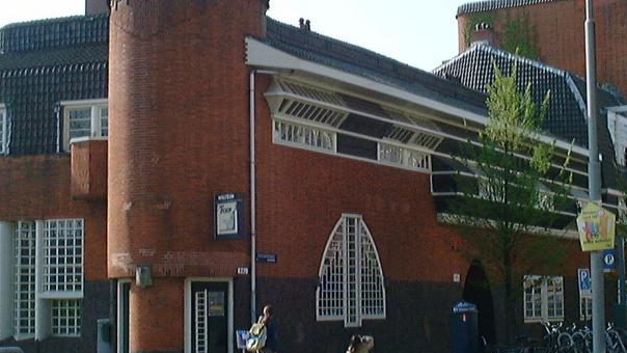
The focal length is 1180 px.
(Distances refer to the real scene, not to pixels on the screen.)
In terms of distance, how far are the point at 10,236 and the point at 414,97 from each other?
10.5 meters

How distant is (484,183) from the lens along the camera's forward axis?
90.8ft

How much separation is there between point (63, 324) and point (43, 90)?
18.2 feet

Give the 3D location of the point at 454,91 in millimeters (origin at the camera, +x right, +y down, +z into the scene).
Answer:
(4709, -2833, 39338)

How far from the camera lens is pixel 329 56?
31917 mm

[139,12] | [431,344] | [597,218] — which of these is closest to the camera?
[597,218]

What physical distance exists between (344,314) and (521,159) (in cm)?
566

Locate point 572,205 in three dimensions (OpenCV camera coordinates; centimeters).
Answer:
(820, 90, 3704)

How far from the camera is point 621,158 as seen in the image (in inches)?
1842

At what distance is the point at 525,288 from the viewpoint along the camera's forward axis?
28.6m

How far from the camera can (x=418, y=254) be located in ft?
105

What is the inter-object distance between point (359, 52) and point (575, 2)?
19.9 m

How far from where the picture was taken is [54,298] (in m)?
28.0

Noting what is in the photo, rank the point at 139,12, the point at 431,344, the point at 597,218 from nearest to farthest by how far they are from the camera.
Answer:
the point at 597,218, the point at 139,12, the point at 431,344

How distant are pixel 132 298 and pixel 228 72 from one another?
205 inches

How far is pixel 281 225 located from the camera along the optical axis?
26.4 metres

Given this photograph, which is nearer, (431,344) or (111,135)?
(111,135)

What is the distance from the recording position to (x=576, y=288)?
42563 millimetres

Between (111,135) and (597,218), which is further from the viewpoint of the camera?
(111,135)

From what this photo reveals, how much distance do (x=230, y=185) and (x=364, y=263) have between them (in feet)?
18.5

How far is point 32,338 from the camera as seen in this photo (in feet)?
92.1

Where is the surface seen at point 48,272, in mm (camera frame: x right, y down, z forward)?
(-6226, 2256, 28085)
